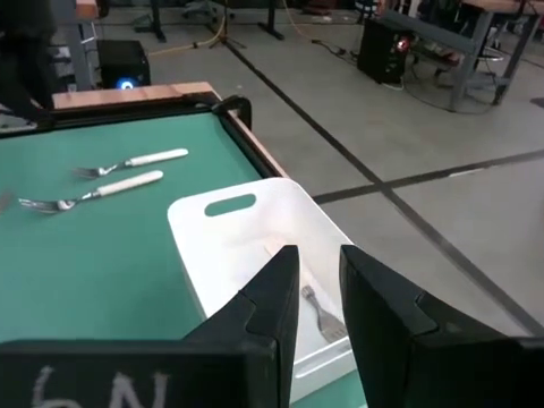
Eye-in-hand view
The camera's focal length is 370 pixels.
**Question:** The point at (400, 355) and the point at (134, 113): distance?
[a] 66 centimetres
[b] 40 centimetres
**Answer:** [a]

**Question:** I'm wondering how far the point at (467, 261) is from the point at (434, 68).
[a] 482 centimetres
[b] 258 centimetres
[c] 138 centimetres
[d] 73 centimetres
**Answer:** [b]

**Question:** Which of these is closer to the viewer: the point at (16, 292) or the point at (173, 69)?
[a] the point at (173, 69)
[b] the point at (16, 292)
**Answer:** [b]

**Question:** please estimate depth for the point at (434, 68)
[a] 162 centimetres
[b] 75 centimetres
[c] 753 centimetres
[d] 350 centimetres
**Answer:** [d]

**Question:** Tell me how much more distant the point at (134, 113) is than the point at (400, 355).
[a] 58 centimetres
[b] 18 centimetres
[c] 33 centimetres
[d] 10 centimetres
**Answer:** [a]

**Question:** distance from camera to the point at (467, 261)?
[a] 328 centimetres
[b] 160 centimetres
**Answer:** [b]

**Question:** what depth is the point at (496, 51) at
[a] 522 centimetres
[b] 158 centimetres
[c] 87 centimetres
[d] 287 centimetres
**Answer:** [d]

